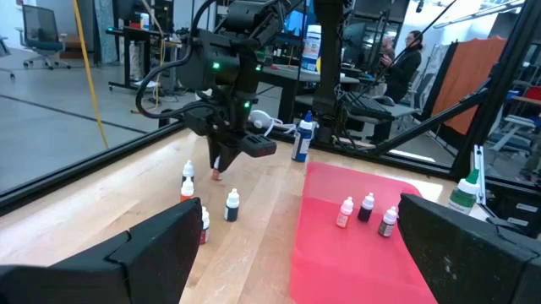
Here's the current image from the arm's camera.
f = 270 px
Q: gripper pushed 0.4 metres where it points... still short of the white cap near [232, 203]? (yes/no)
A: No.
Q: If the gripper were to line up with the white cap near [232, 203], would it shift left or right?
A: Left, I think.
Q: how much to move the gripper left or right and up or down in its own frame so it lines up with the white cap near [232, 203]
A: It's 0.067 metres to the left and 0.136 metres down.
